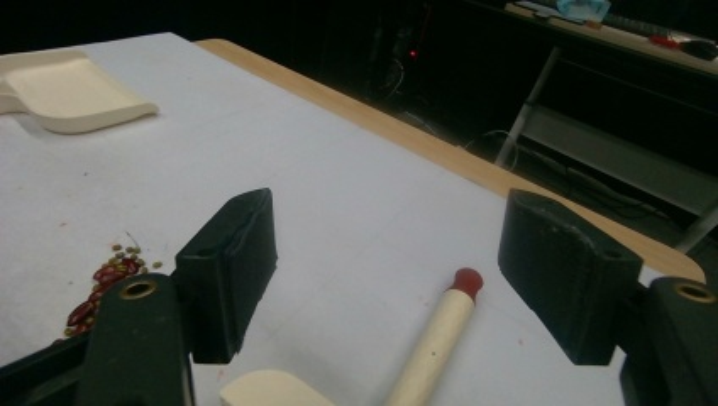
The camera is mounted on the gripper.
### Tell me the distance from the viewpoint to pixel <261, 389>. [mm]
Roughly 203 mm.

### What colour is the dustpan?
The dustpan is cream.

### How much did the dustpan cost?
I can't tell the dustpan's price from the photo.

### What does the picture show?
Two dark gripper fingers reach over a white-covered table holding a cream dustpan, a small pile of beans and a cream handle with a reddish tip.

